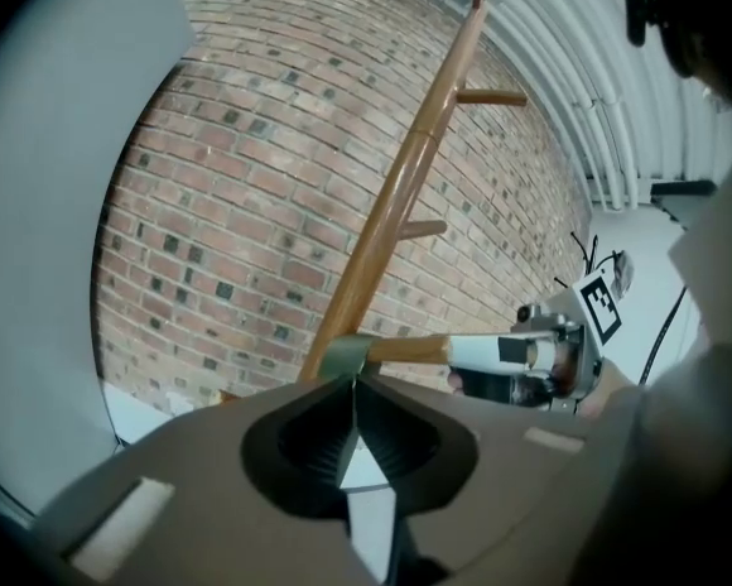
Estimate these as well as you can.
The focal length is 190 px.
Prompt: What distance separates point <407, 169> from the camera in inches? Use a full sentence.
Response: From the viewpoint of this photo, point <407, 169> is 5.5 inches away.

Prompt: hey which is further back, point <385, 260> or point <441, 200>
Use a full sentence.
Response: Of point <385, 260> and point <441, 200>, the more distant from the viewpoint is point <441, 200>.

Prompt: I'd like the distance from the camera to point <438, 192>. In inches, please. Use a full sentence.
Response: The camera's distance to point <438, 192> comes out to 20.5 inches.

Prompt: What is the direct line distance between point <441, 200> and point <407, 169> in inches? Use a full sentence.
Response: The distance of point <441, 200> from point <407, 169> is about 18.7 inches.

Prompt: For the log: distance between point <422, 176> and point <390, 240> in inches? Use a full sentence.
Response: The estimated distance from point <390, 240> to point <422, 176> is 2.6 inches.

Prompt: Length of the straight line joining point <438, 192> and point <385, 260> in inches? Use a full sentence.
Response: Measured point to point, point <438, 192> and point <385, 260> are 19.9 inches apart.

